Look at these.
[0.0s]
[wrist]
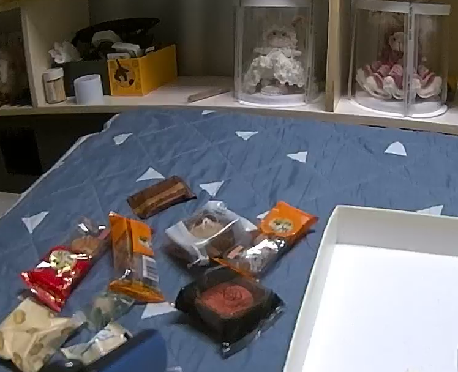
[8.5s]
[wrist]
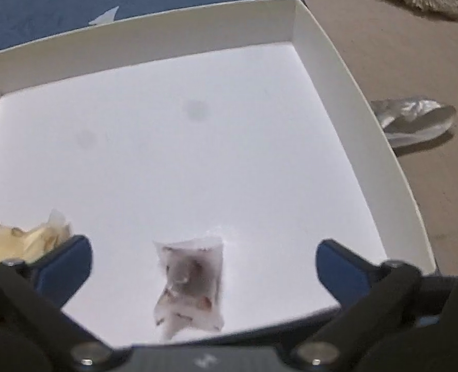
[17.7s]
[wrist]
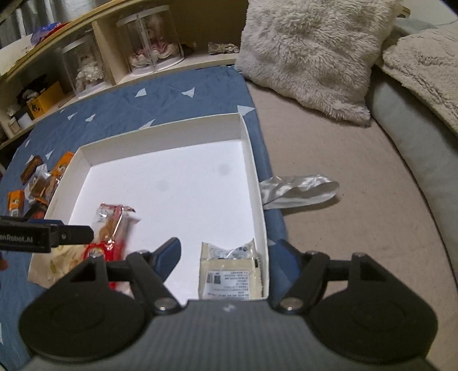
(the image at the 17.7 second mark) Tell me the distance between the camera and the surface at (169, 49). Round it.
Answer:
55 cm from the camera.
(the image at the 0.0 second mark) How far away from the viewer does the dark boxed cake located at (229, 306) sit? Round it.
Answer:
41 cm.
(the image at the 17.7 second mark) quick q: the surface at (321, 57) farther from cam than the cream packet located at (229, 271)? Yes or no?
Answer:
yes
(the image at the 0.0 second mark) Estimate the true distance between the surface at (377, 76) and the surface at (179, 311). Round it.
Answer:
About 60 cm apart.
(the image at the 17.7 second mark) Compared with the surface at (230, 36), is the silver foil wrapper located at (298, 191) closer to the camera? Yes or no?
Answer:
yes
